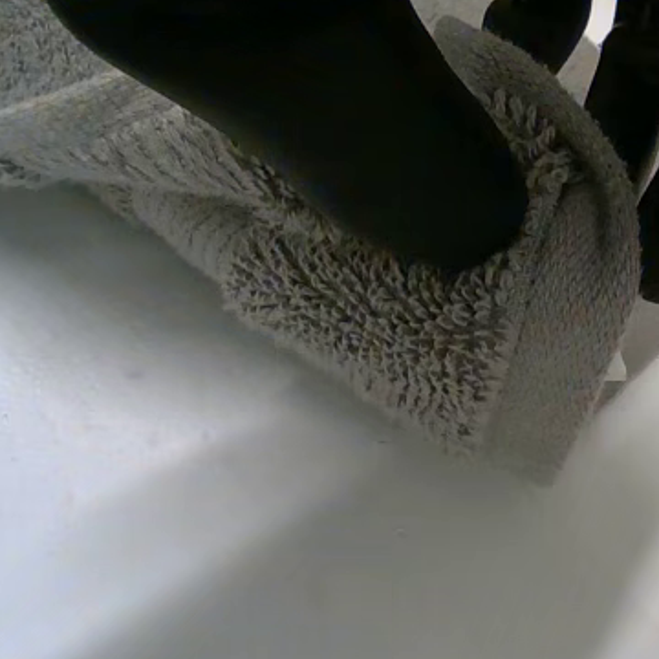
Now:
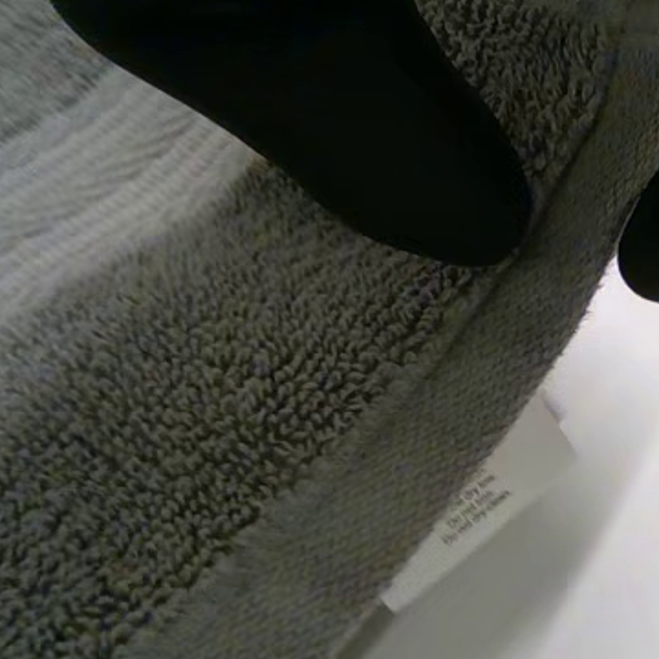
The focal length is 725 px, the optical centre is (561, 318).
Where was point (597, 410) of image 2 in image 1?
out of view
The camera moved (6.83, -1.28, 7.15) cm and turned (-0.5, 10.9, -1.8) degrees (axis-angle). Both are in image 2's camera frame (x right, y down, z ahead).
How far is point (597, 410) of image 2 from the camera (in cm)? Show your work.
In image 1: out of view, so can't triangulate
Depth by eye ≈ 26.9 cm
